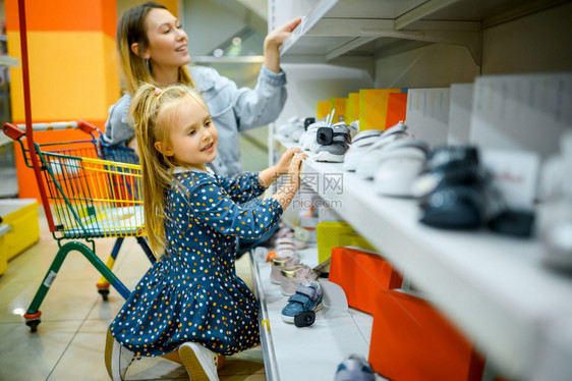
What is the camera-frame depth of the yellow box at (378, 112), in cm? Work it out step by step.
Opposite edges: (358, 93), (401, 93)
True span across the line of sight ≈ 11.7 cm
Apparent span = 401 − 358 = 43 px
Focal length ≈ 460 px
Depth = focal length × true span / apparent span = 460 × 11.7 / 43 = 125.2 cm
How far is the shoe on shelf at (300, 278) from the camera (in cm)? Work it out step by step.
Opposite edges: (280, 279), (317, 279)
True span across the line of sight ≈ 12.4 cm
Apparent span = 317 − 280 = 37 px
Depth = focal length × true span / apparent span = 460 × 12.4 / 37 = 154.2 cm
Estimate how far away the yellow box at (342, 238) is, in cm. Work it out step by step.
Opposite edges: (317, 249), (375, 249)
True span across the line of sight ≈ 20.9 cm
Apparent span = 375 − 317 = 58 px
Depth = focal length × true span / apparent span = 460 × 20.9 / 58 = 165.8 cm
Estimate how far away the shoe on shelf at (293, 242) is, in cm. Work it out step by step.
Opposite edges: (275, 243), (307, 244)
True span across the line of sight ≈ 14.0 cm
Apparent span = √((307 − 275)² + (244 − 243)²) = 32 px
Depth = focal length × true span / apparent span = 460 × 14.0 / 32 = 201.2 cm
